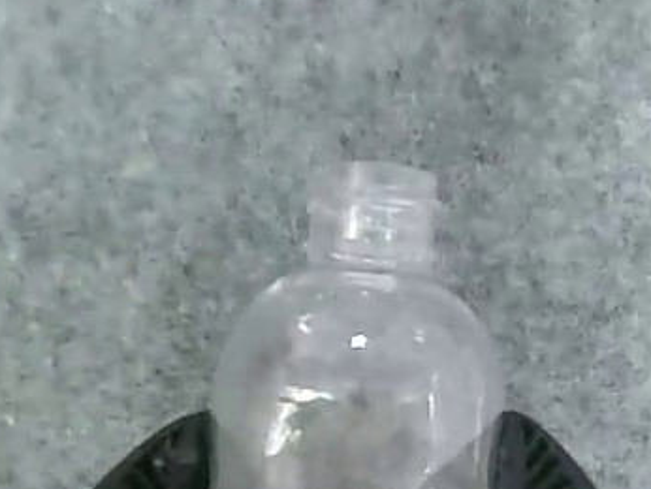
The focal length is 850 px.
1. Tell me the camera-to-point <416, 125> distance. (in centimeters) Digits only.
14.4
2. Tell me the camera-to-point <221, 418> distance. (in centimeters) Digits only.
12.8
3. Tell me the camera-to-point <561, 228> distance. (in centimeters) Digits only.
14.7
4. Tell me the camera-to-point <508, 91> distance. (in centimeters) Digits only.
14.7
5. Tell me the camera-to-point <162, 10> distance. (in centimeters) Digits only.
13.8
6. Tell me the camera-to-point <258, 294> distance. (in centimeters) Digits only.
13.5
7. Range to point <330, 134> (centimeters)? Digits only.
14.1
